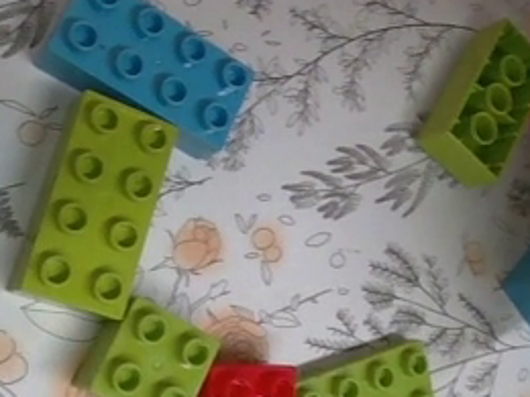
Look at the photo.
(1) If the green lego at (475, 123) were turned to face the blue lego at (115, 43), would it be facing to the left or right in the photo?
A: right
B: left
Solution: B
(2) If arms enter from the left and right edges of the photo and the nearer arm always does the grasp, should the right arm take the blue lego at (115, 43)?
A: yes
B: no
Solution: B
